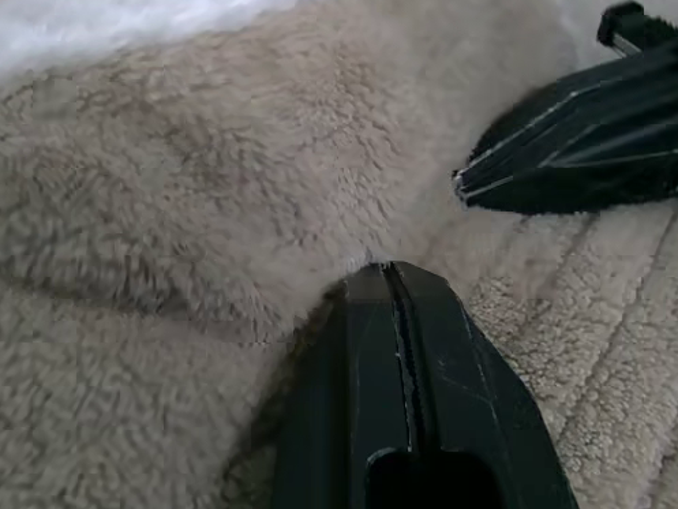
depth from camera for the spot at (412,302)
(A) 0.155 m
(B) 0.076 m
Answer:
B
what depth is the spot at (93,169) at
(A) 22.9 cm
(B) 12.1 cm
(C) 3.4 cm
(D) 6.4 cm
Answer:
D
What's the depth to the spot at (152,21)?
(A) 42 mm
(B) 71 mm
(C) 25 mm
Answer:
B
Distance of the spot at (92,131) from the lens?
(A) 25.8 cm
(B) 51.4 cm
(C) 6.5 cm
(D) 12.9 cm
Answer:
C
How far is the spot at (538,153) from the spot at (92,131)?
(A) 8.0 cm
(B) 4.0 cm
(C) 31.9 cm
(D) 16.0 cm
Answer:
A
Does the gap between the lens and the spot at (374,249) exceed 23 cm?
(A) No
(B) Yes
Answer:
A
